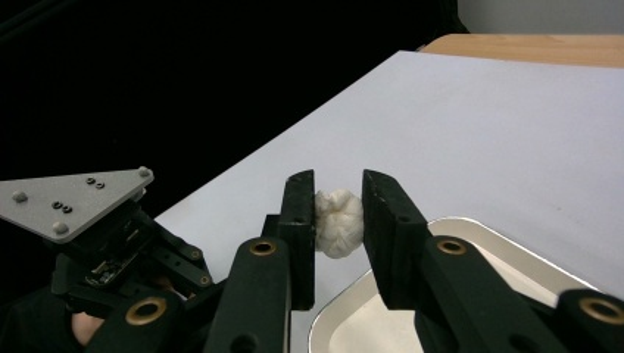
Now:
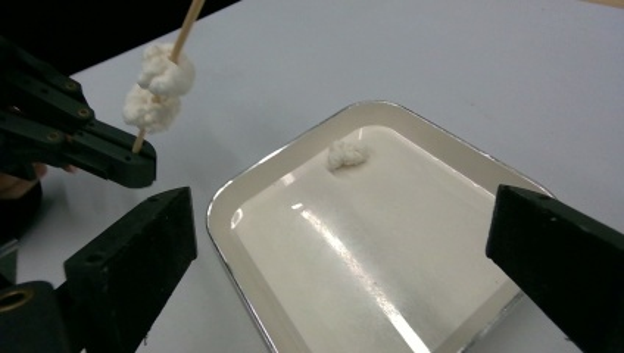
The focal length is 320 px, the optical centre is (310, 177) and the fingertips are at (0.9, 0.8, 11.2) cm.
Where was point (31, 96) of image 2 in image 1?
[169, 270]
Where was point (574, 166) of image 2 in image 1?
out of view
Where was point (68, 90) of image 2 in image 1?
[194, 259]
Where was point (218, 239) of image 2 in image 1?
out of view
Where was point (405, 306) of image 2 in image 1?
out of view
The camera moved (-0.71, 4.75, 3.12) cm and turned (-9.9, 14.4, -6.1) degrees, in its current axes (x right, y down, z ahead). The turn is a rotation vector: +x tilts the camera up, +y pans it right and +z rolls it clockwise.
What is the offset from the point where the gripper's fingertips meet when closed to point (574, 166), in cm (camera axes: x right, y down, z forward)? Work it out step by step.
Match in image 1: out of view, so can't triangulate
Depth ≈ 18.2 cm
Right of the camera ≈ 15.2 cm
Down from the camera ≈ -0.6 cm
Offset = (right, down, depth) − fingertips = (15.2, -0.6, 18.2) − (0.9, 0.8, 11.2) = (14.3, -1.4, 7.0) cm
If I closed now, would that point be between the fingertips? no
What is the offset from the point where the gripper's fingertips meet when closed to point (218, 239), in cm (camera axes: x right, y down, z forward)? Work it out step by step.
Match in image 1: out of view, so can't triangulate
Depth ≈ 18.4 cm
Right of the camera = (x − centre x) × depth ÷ focal length = (218 − 310) × 18.4 ÷ 320 = -5.3 cm
Down from the camera = (y − centre y) × depth ÷ focal length = (239 − 177) × 18.4 ÷ 320 = 3.6 cm
Offset = (right, down, depth) − fingertips = (-5.3, 3.6, 18.4) − (0.9, 0.8, 11.2) = (-6.2, 2.8, 7.2) cm
If I closed now, would that point be between the fingertips? no
